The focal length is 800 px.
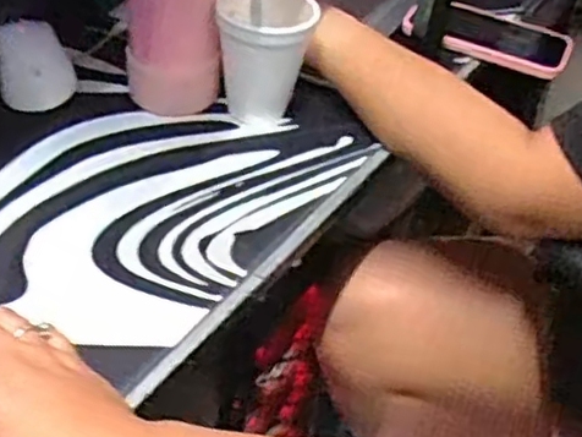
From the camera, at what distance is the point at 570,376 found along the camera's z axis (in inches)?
29.84

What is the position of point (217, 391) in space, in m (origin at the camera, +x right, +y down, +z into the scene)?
(-0.075, 0.174, 0.794)

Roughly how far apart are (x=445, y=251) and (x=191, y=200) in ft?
0.95

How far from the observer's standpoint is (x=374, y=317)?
71.6 cm

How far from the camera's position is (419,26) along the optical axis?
2.579 ft

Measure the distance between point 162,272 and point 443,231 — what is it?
0.36m

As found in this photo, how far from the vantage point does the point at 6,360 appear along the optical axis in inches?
14.89

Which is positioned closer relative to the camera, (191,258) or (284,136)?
(191,258)

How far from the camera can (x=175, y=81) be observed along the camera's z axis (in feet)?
2.13

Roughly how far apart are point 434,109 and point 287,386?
0.35 metres

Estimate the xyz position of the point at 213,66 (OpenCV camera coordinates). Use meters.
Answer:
(-0.063, -0.123, 0.643)

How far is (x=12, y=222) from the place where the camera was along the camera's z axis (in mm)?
532

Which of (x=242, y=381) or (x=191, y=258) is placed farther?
(x=242, y=381)

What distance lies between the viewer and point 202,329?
18.76 inches

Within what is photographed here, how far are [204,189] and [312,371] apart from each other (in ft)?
1.12

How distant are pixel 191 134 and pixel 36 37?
167mm

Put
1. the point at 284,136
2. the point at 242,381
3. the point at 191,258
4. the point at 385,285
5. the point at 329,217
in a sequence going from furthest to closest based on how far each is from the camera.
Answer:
the point at 242,381, the point at 385,285, the point at 284,136, the point at 329,217, the point at 191,258

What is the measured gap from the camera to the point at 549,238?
601 mm

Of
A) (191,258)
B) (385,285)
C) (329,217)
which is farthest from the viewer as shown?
(385,285)

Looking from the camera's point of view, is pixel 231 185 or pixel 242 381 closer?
pixel 231 185

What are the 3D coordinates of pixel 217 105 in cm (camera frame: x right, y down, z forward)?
(-6.3, -9.4, 66.8)

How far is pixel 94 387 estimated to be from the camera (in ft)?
1.30
